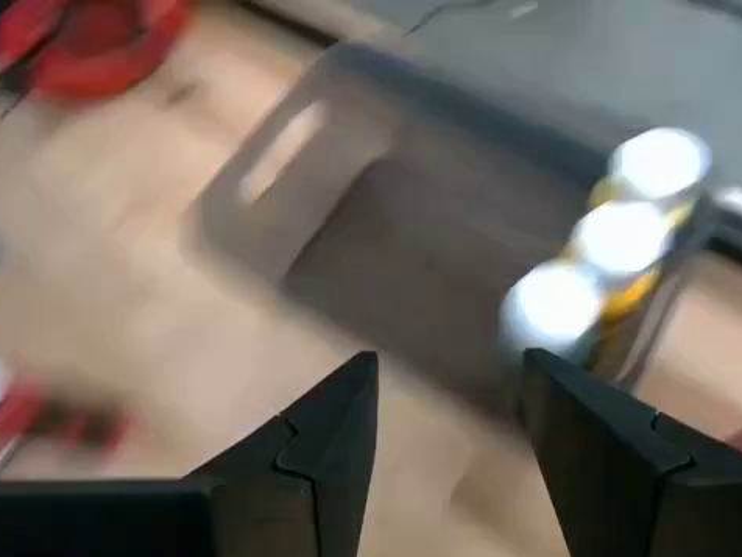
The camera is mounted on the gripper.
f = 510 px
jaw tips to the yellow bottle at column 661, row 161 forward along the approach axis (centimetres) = 8.4
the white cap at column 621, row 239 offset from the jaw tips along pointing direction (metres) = 0.068
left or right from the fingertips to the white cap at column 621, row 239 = right
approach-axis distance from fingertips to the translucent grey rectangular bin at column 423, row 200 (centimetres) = 20.9
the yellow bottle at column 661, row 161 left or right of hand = right
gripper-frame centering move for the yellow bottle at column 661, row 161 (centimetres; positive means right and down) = 7.7, -3.3
